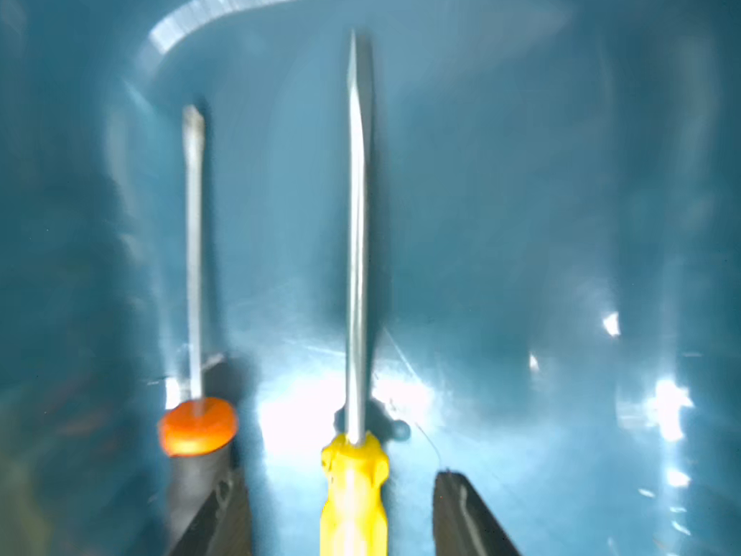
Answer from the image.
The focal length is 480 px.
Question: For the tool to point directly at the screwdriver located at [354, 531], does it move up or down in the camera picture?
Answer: Down

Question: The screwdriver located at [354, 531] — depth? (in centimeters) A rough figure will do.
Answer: 12 centimetres

